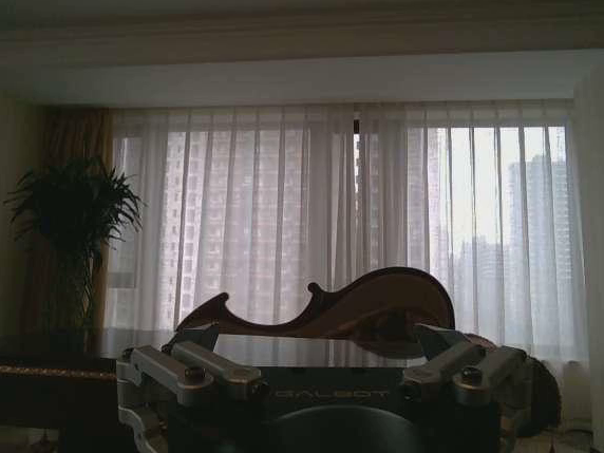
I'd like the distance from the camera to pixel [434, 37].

approximately 2.3 metres

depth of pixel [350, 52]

approximately 2.3 metres

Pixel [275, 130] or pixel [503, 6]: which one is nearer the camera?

pixel [503, 6]

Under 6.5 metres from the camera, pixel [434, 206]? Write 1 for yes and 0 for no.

1

